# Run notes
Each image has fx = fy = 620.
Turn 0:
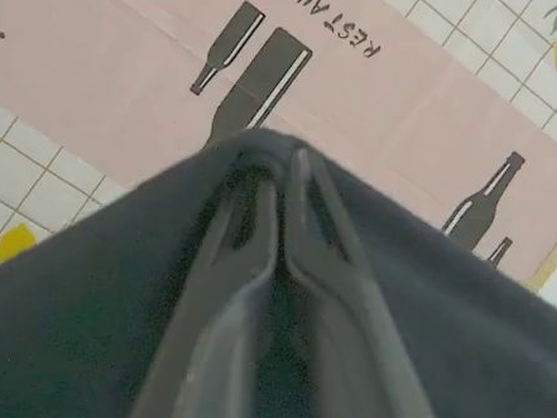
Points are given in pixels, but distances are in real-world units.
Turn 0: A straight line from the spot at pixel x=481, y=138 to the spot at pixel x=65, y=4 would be 42.9 centimetres long.
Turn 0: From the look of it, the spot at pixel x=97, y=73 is 56.4 centimetres from the camera.
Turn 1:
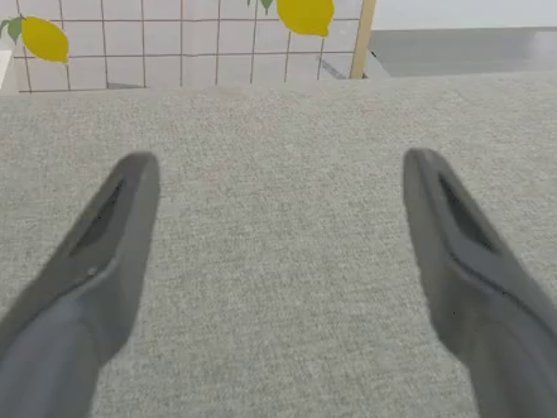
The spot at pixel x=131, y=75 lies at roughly 78.3 centimetres from the camera.
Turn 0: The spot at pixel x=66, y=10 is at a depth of 54.5 centimetres.
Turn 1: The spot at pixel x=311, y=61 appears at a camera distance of 82.3 centimetres.
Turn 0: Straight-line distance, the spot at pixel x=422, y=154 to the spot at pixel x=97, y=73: 32.8 centimetres.
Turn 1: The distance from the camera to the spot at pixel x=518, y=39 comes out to 110.3 centimetres.
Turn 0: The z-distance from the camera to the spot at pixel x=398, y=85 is 61.3 centimetres.
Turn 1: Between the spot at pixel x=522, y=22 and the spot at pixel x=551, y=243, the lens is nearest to the spot at pixel x=551, y=243.
